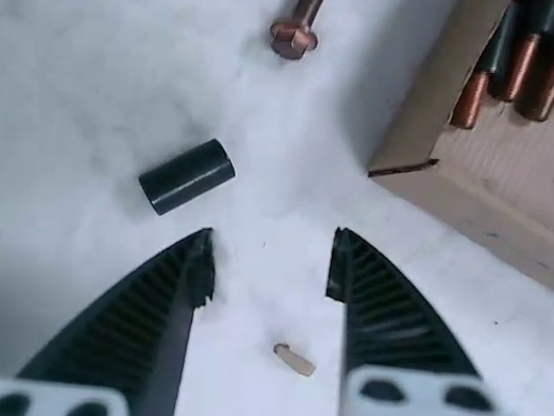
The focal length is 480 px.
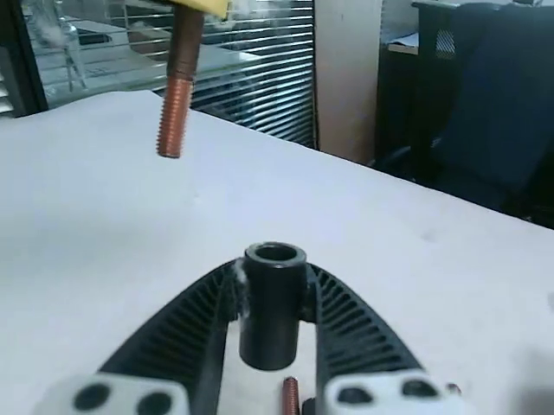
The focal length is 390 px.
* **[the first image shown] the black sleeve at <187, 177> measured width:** 0.017 metres
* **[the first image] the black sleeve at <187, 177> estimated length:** 0.033 metres
